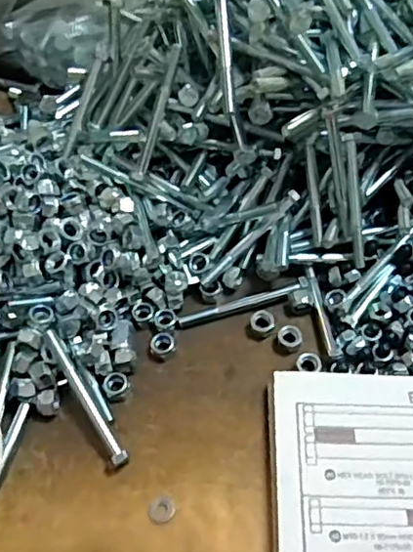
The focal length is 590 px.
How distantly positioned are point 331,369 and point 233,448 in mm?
91

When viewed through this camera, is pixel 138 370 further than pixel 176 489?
Yes

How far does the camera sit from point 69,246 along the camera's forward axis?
44.8 cm

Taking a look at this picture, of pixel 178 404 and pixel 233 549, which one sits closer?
pixel 233 549

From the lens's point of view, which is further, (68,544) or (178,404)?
(178,404)

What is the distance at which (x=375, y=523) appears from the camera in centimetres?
35.7

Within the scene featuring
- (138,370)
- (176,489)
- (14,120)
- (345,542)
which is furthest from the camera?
(14,120)

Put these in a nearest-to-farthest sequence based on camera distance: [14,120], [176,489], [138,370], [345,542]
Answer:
[345,542]
[176,489]
[138,370]
[14,120]

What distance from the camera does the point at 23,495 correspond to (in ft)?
1.30

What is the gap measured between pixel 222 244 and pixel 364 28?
8.08 inches

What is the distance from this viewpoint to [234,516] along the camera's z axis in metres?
0.38

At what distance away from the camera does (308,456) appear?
380 millimetres

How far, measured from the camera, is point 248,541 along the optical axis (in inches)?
14.44

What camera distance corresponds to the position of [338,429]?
1.280 feet

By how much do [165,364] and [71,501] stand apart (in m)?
0.11

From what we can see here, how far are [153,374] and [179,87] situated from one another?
222mm

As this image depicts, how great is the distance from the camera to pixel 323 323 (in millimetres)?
447

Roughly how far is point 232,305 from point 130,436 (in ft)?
0.42

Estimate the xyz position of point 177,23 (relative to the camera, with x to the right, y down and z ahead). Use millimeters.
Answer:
(-22, -195, 458)

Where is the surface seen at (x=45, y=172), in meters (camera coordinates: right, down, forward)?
(-0.126, -0.081, 0.471)

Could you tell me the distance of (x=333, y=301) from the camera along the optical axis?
449mm

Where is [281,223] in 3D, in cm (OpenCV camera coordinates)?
(6.2, -4.3, 47.9)

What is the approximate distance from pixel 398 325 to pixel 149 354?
7.43 inches
